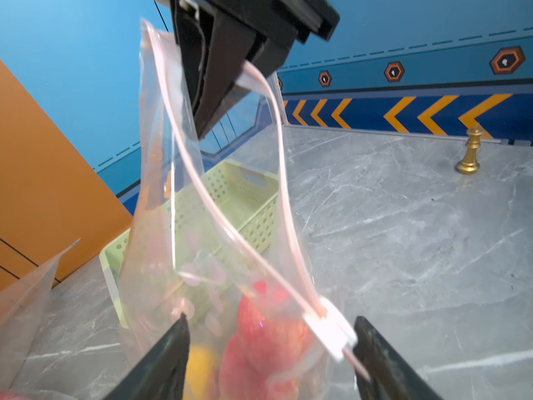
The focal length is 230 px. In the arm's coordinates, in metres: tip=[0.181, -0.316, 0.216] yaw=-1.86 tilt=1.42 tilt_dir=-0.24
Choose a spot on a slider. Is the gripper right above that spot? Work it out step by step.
Slider: at (331, 331)
Spot straight below the gripper: below the picture
Gap right in the picture ≈ 0.023 m
Gap up in the picture ≈ -0.007 m (measured parallel to the ground, though from here the point appears above the landing spot)
Picture right, in the arm's axes = (cos(yaw), sin(yaw)) = (cos(-1.86), sin(-1.86)) = (-0.285, -0.958)
Picture up, in the arm's axes = (-sin(yaw), cos(yaw)) = (0.958, -0.285)
Move = gap right · picture right + gap up · picture up = 0.023 · (-0.285, -0.958) + (-0.007) · (0.958, -0.285) = (-0.013, -0.020) m
Target = tip + move = (0.181, -0.316) + (-0.013, -0.020) = (0.168, -0.336) m
Length of the move = √((-0.013)² + (-0.020)²) = 0.024 m
Lined up (within 0.02 m)? 0.024 ≥ 0.02, so no
